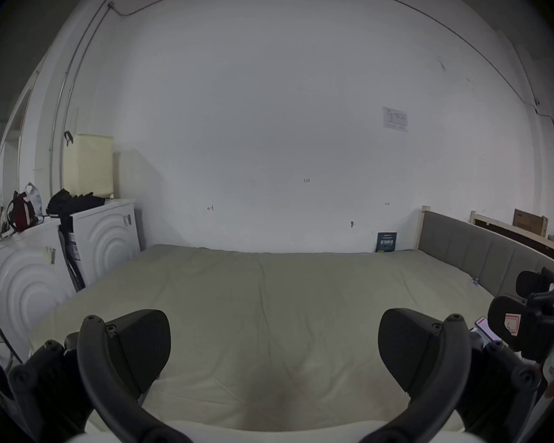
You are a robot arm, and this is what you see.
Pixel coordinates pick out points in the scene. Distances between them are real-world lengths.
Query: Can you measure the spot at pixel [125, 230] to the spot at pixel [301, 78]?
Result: roughly 159.6 centimeters
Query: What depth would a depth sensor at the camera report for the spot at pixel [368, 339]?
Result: roughly 46.0 centimeters
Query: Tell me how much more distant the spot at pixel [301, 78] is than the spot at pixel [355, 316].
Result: roughly 43.1 centimeters
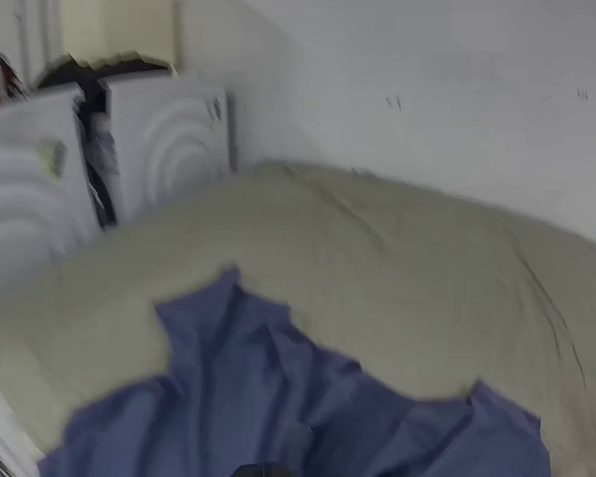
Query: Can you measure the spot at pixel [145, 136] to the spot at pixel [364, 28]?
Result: roughly 80.2 centimeters
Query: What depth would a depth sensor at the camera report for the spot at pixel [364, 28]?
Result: roughly 104.2 centimeters
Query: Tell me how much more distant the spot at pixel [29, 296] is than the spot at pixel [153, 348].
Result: roughly 4.7 centimeters
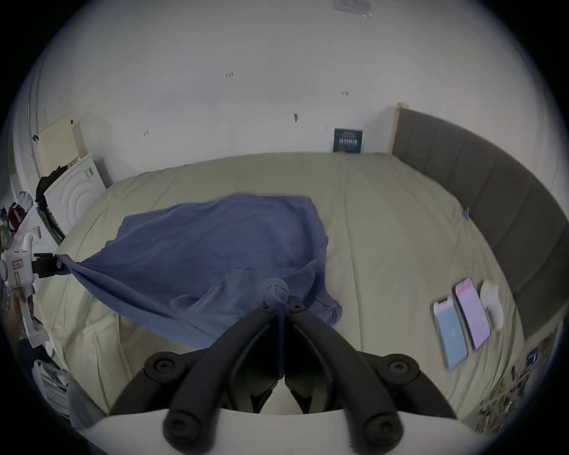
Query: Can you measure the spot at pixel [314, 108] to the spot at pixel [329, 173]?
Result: roughly 47.0 centimeters
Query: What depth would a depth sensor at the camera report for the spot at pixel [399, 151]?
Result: roughly 70.9 centimeters
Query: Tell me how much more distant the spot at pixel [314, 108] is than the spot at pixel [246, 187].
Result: roughly 22.0 centimeters
